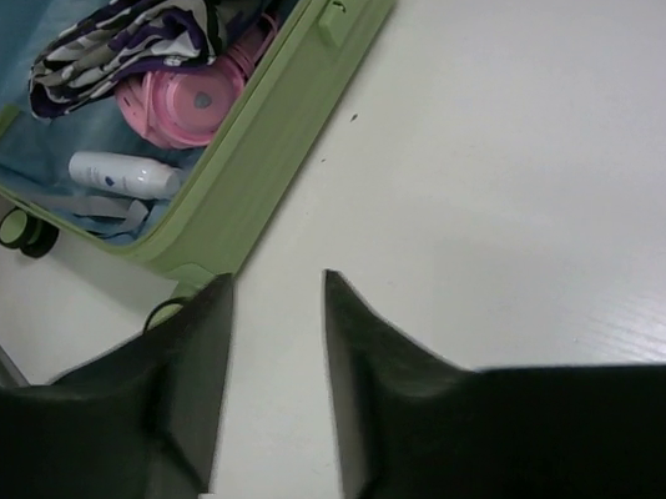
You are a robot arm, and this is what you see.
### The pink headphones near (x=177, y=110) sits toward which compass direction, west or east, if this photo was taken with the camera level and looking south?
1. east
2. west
1

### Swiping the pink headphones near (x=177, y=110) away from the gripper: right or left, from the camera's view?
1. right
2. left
2

